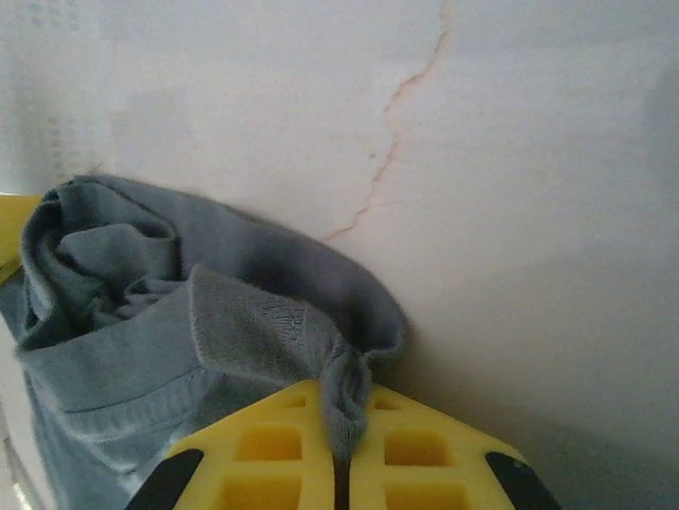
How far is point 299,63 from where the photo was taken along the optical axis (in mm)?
93

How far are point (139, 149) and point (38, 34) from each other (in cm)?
10.4

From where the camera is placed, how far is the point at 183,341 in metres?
0.110

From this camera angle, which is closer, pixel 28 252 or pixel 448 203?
pixel 448 203

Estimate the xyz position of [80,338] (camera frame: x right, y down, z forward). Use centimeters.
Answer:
(-7.3, 2.3, 11.7)

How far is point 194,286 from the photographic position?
10.3 cm

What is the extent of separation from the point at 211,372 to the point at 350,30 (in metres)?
0.085

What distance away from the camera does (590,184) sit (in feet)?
0.200

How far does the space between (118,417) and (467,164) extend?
0.110 m

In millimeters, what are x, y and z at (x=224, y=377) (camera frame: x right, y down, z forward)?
(-29, 31, 105)

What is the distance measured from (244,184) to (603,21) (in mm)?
86

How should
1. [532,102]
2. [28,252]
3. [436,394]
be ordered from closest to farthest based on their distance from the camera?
[532,102], [436,394], [28,252]

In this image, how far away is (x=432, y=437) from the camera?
7.1 cm

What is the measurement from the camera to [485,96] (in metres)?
0.068

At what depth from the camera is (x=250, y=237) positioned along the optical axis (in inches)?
4.44

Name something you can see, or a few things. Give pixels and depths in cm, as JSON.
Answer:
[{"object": "t-shirt", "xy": [160, 308], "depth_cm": 11.3}]

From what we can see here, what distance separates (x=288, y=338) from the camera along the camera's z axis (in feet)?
0.320

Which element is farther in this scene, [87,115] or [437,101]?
[87,115]
